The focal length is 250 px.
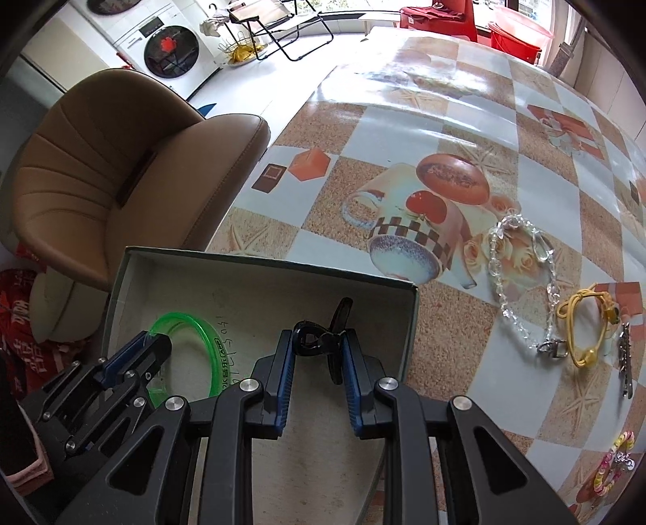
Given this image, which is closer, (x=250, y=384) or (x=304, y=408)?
(x=250, y=384)

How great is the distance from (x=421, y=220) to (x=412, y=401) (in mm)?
108

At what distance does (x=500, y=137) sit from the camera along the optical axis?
0.14 meters

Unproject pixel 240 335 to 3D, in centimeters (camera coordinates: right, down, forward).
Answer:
(-4.7, 3.6, 14.4)

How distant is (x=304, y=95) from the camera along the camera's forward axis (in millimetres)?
1046

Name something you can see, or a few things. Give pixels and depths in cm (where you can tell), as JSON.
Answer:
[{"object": "clear crystal chain", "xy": [505, 283]}, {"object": "patterned tablecloth", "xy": [444, 121], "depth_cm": 15.2}, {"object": "yellow cord bracelet", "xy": [582, 323]}, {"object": "dark metal clip", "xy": [625, 360]}, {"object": "box", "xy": [263, 263], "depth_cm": 12.1}, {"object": "pastel bead bracelet", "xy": [614, 465]}]

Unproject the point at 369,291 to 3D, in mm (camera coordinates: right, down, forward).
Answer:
(25, 7, 114)

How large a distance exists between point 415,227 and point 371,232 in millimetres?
27

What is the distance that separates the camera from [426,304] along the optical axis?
12.7 centimetres

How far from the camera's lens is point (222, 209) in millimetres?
406

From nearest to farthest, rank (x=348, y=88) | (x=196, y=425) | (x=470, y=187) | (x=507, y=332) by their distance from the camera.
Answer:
(x=196, y=425)
(x=507, y=332)
(x=470, y=187)
(x=348, y=88)

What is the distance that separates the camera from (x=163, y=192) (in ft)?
1.37

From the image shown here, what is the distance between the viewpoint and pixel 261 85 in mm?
1200

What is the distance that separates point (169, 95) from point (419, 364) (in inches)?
27.04

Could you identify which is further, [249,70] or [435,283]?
[249,70]

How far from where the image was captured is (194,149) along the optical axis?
429mm

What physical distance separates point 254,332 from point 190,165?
0.43 meters

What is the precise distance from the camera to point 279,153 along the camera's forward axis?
18.4 cm
